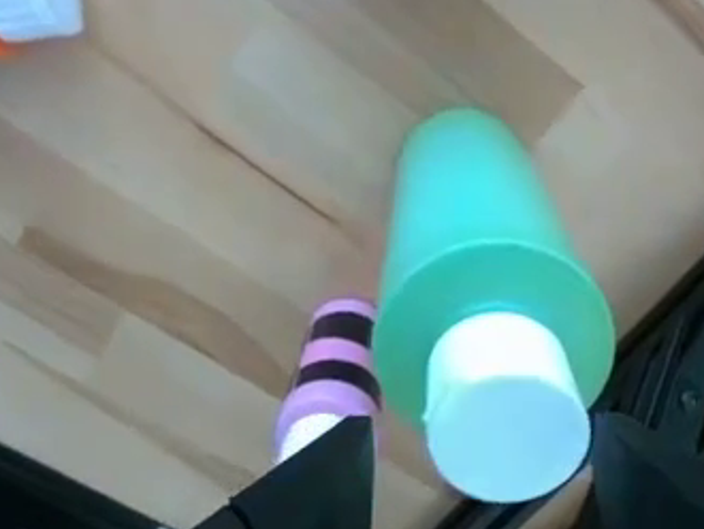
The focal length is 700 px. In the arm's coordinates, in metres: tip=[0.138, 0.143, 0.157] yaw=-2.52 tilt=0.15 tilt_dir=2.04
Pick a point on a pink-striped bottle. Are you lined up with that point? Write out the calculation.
Pink-striped bottle: at (325, 370)
Going straight down, the gripper lands at: (498, 427)
Error right in the picture ≈ -0.050 m
Error up in the picture ≈ -0.054 m, ignoring height (the point only appears above the landing spot because of the viewpoint)
Picture right, in the arm's axes = (cos(yaw), sin(yaw)) = (cos(-2.52), sin(-2.52)) = (-0.813, -0.582)
Picture up, in the arm's axes = (-sin(yaw), cos(yaw)) = (0.582, -0.813)
Move = error right × picture right + error up × picture up = -0.050 × (-0.813, -0.582) + (-0.054) × (0.582, -0.813) = (0.009, 0.073) m
Target = tip + move = (0.138, 0.143) + (0.009, 0.073) = (0.147, 0.216) m
Length of the move = √(0.009² + 0.073²) = 0.074 m
Lined up (within 0.02 m)? 0.074 ≥ 0.02, so no
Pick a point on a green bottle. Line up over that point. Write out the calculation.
Green bottle: at (489, 318)
Going straight down, the gripper lands at: (498, 427)
Error right in the picture ≈ -0.001 m
Error up in the picture ≈ 0.011 m
Picture right, in the arm's axes = (cos(yaw), sin(yaw)) = (cos(-2.52), sin(-2.52)) = (-0.813, -0.582)
Picture up, in the arm's axes = (-sin(yaw), cos(yaw)) = (0.582, -0.813)
Move = error right × picture right + error up × picture up = -0.001 × (-0.813, -0.582) + 0.011 × (0.582, -0.813) = (0.007, -0.008) m
Target = tip + move = (0.138, 0.143) + (0.007, -0.008) = (0.145, 0.135) m
Length of the move = √(0.007² + (-0.008)²) = 0.011 m
Lined up to begin with (within 0.02 m)? 0.011 < 0.02, so yes
